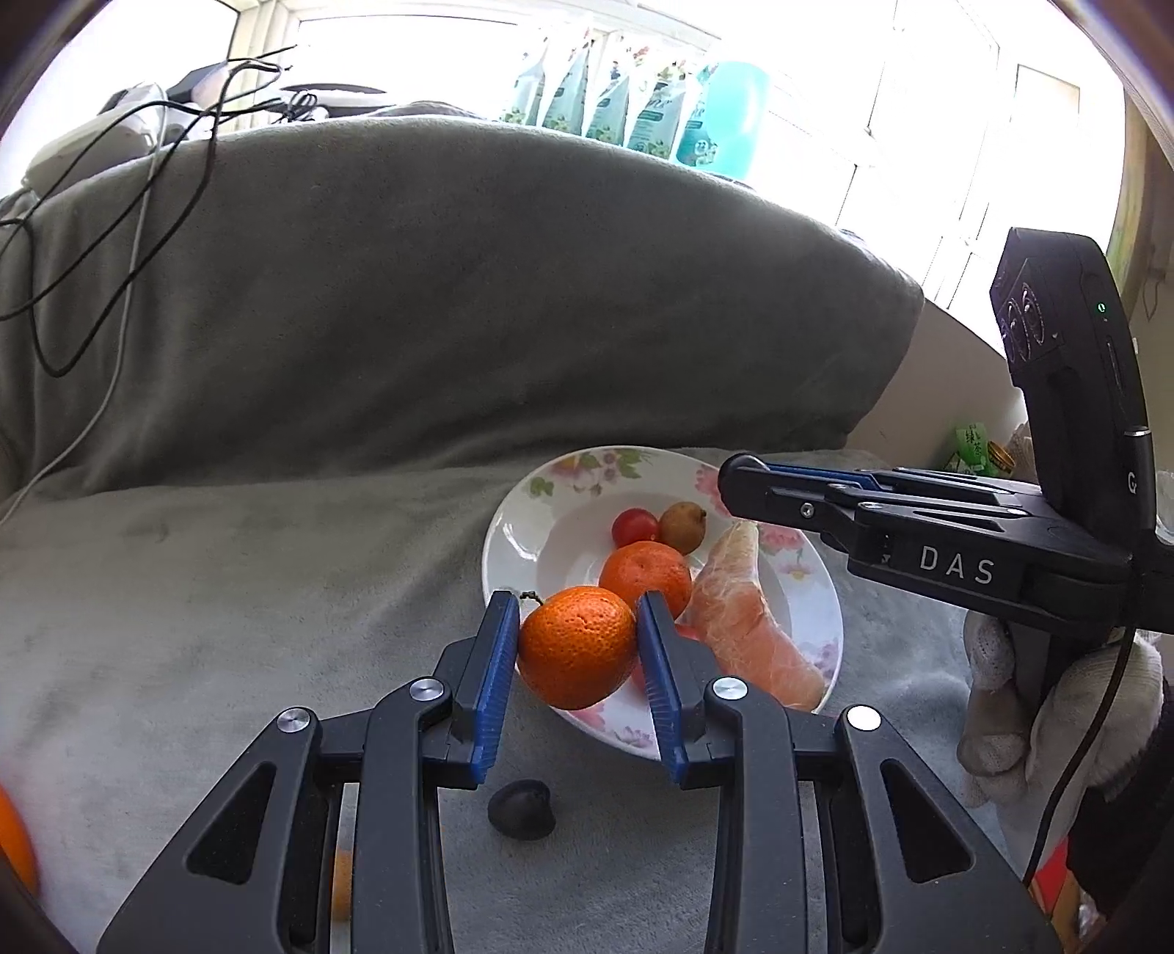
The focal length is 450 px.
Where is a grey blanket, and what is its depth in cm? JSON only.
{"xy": [220, 587], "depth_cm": 16.1}
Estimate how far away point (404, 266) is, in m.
0.198
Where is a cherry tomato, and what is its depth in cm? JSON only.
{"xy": [635, 524], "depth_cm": 22.7}
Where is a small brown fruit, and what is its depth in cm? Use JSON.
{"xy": [681, 524], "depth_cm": 22.9}
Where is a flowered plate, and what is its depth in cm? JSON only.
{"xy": [513, 527], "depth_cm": 20.4}
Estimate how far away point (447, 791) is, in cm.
13.3
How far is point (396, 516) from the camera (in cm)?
22.2
